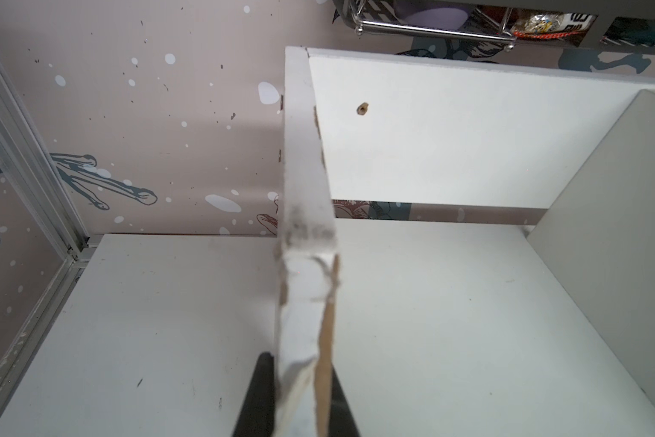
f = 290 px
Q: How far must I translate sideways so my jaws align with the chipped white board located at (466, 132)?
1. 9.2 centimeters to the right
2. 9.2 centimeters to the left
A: 1.
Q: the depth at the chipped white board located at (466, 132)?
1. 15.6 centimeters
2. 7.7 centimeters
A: 1.
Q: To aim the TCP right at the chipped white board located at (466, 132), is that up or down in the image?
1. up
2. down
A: 1.
